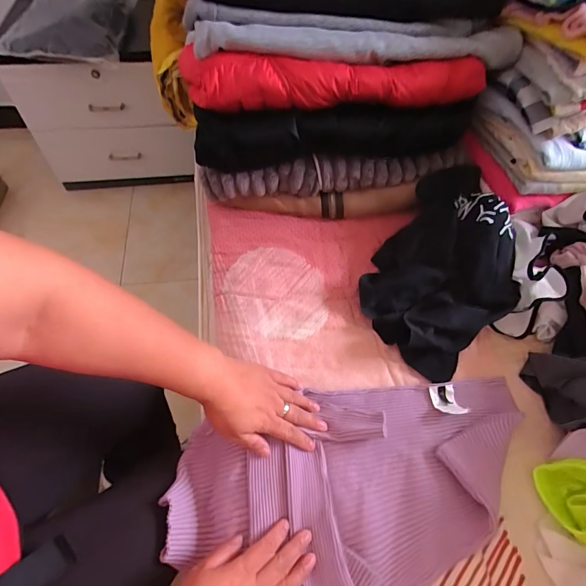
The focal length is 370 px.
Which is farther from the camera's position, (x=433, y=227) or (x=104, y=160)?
(x=104, y=160)

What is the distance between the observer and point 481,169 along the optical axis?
0.690 meters

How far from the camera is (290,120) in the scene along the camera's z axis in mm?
584

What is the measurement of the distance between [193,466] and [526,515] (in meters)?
0.418

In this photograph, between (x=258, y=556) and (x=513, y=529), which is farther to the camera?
(x=513, y=529)

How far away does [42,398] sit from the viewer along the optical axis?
1.621ft

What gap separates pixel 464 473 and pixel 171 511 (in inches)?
13.93

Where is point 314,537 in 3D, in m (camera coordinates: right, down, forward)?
(0.024, 0.279, 0.427)

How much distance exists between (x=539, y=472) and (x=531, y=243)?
0.353m

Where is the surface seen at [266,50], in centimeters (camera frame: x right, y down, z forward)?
(-3.7, -34.6, 53.3)

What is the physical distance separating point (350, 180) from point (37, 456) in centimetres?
61.8

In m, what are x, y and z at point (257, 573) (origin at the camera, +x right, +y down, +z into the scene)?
(-0.036, 0.281, 0.375)

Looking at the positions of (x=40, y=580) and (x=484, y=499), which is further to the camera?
(x=484, y=499)

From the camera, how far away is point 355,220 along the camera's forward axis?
28.29 inches

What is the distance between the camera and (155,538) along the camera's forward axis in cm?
42.4

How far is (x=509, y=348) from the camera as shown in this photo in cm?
57.5

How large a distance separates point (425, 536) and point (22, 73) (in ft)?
4.998

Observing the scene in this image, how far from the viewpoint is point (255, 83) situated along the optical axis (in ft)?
1.800

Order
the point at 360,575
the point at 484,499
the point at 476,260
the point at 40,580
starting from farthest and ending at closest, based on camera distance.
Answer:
the point at 476,260 → the point at 484,499 → the point at 360,575 → the point at 40,580

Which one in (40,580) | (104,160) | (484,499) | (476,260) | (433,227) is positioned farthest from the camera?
(104,160)

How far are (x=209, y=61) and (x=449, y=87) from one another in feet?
1.207

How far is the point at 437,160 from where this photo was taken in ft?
2.093

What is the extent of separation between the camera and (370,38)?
1.827 feet
